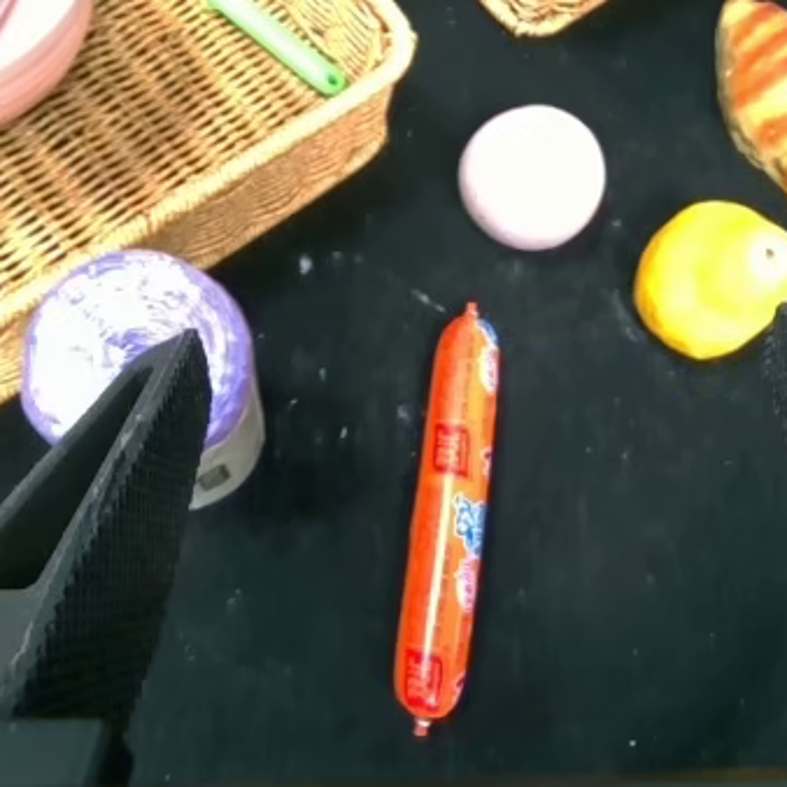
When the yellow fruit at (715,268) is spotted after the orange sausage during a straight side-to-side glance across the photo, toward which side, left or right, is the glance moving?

right

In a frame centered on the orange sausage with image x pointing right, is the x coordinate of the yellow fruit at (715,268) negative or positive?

positive

